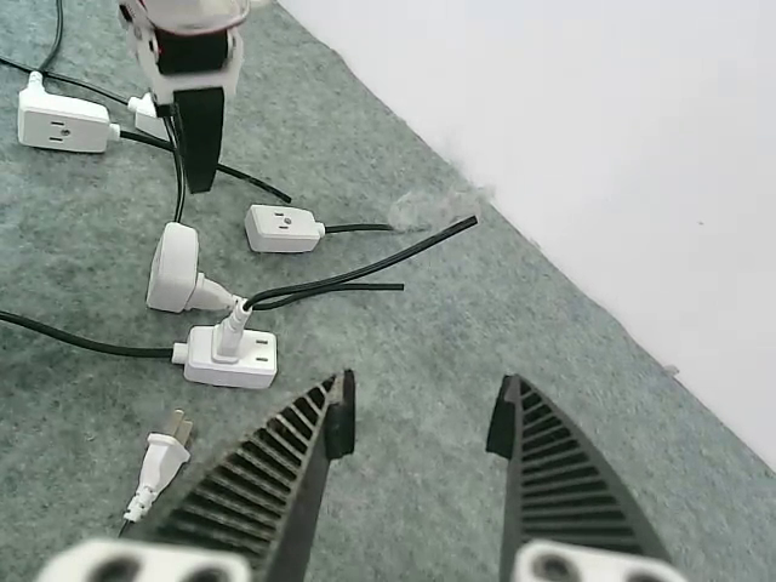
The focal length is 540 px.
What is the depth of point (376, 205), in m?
0.489
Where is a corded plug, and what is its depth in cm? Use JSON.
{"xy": [275, 229], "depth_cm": 38.2}
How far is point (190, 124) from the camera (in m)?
0.265
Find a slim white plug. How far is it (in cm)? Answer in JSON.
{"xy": [165, 454], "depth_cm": 25.9}
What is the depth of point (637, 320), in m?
0.570
